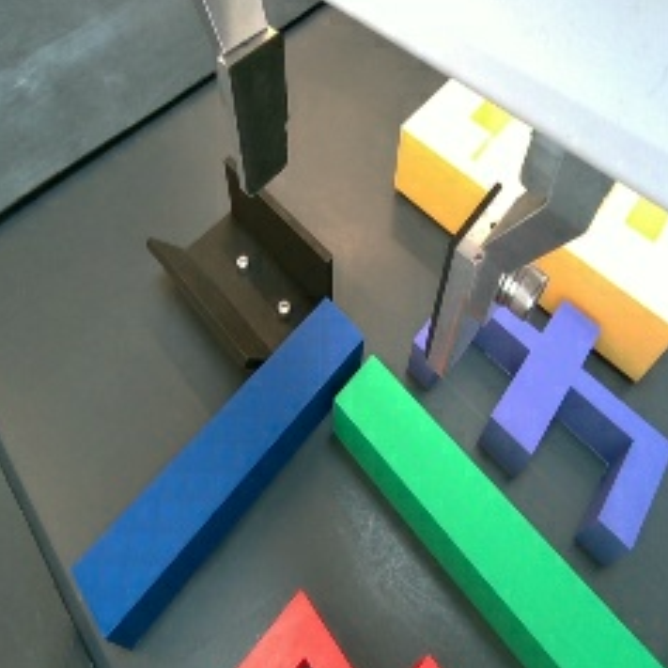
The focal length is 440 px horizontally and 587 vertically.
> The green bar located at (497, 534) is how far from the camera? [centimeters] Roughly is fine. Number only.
25
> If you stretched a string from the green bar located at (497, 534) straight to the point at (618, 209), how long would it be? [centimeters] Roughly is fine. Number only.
22
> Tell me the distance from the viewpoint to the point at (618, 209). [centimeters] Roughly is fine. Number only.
34
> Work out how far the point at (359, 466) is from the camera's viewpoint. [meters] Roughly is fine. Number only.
0.30
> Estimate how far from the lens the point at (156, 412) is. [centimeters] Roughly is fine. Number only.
31
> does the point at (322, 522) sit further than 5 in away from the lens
Yes
